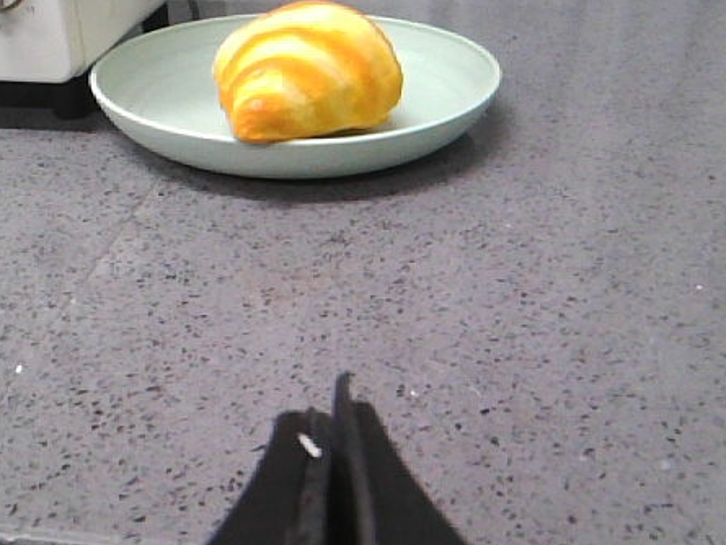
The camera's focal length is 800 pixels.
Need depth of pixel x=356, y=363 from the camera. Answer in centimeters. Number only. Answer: 23.9
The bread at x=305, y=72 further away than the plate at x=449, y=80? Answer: no
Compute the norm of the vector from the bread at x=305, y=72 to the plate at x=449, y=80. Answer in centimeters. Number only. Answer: 12.8
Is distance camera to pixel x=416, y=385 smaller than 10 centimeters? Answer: no
